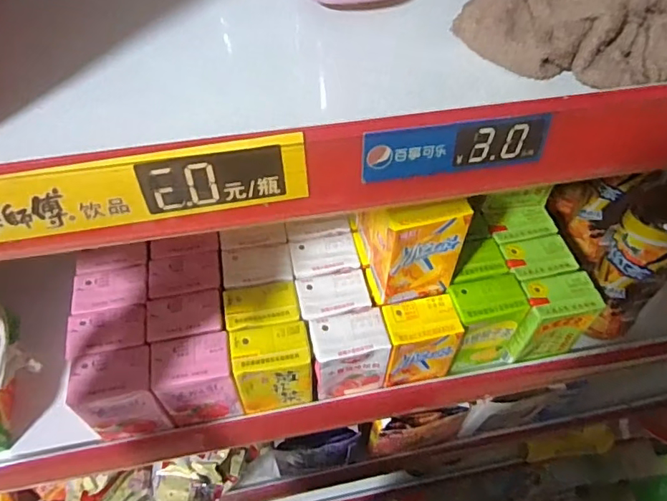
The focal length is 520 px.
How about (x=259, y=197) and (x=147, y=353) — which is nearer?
(x=259, y=197)

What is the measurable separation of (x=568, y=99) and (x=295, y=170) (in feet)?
0.377

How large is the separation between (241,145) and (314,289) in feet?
0.920

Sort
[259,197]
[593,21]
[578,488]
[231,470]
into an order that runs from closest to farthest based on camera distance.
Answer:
[259,197], [593,21], [231,470], [578,488]

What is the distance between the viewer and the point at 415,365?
1.595ft

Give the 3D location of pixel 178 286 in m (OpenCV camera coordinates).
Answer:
(-0.140, 0.032, 0.466)

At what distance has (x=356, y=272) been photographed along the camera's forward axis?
0.480 metres

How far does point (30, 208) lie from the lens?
19.6 centimetres

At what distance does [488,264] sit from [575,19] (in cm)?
27.1

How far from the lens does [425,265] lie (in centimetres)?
43.1

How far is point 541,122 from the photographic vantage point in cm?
21.6

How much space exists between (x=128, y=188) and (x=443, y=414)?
0.572m

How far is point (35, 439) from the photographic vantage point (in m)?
0.494

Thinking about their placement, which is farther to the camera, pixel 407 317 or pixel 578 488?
pixel 578 488

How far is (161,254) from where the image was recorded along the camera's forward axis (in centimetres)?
48.5

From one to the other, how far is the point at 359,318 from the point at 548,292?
17.5 cm

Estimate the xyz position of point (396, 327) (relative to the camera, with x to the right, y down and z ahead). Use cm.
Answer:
(5.4, 6.6, 44.3)

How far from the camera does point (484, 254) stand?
49.0 cm

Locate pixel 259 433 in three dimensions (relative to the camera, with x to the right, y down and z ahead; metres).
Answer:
(-0.078, 0.194, 0.545)

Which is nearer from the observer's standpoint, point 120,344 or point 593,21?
point 593,21

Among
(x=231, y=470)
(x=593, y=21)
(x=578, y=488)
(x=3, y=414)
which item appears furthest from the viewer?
(x=578, y=488)

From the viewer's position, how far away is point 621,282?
48.2 cm
